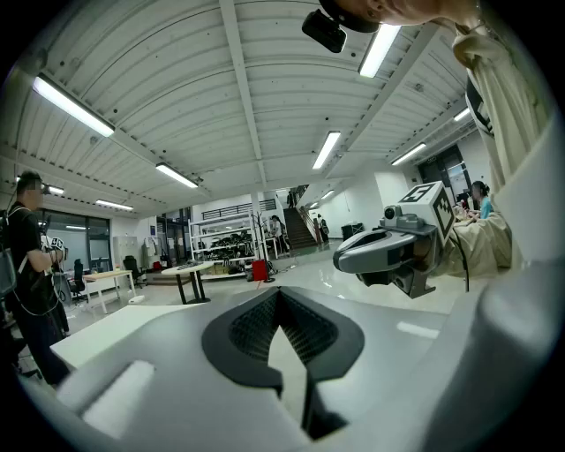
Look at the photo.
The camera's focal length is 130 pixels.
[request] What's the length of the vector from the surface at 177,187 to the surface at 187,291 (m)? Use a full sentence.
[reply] The straight-line distance between the surface at 177,187 and the surface at 187,291 is 3.0 meters.
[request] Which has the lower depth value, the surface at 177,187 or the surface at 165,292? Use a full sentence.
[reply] Of the surface at 177,187 and the surface at 165,292, the shallower in depth is the surface at 165,292.
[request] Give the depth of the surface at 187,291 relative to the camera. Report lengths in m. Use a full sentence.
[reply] As far as I can tell, the surface at 187,291 is 2.9 meters from the camera.
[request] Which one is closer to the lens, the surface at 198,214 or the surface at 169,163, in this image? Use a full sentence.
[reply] Between the surface at 198,214 and the surface at 169,163, the one closer to the camera is the surface at 169,163.
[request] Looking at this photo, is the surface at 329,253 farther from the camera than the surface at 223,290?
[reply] Yes
